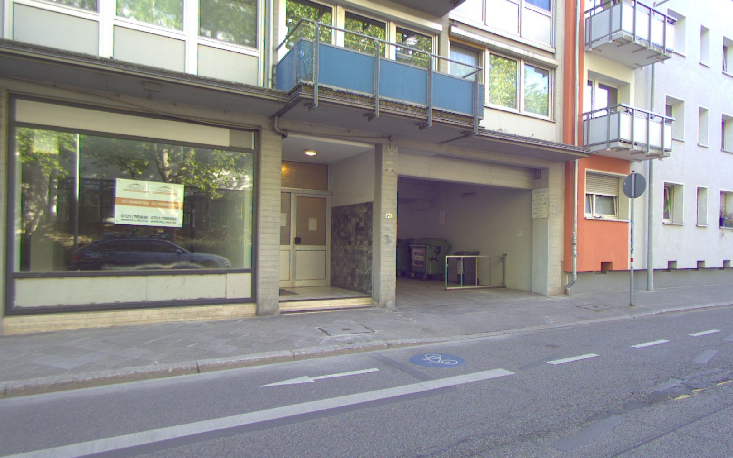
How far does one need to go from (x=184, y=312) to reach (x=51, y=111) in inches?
140

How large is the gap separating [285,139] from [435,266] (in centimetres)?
793

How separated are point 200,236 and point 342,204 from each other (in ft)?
17.4

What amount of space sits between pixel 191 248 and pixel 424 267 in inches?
320

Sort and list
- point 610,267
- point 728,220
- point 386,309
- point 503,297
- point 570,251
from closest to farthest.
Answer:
1. point 386,309
2. point 503,297
3. point 570,251
4. point 610,267
5. point 728,220

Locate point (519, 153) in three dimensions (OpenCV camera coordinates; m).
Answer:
(3.97, -1.87, 11.50)

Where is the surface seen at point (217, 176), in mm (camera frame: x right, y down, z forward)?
(-3725, -1270, 11314)

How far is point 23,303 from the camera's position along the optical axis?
6622 millimetres

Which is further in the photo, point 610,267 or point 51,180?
point 610,267

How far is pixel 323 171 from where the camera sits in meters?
11.6

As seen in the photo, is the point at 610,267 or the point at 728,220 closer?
the point at 610,267

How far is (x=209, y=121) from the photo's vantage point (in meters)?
7.89

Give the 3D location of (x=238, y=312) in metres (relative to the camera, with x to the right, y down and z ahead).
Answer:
(-2.32, 1.46, 8.12)

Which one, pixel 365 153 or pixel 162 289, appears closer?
pixel 162 289

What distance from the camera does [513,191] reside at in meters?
13.2

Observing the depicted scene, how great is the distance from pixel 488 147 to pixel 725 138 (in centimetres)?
1257

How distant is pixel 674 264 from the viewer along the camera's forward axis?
1512cm

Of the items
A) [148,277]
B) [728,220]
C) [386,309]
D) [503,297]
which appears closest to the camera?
[148,277]

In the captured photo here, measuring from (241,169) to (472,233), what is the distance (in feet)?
27.9

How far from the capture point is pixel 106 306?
7142 mm

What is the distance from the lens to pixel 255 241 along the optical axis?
8.19 m

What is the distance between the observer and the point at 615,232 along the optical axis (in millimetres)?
13218

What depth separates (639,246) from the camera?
1378cm
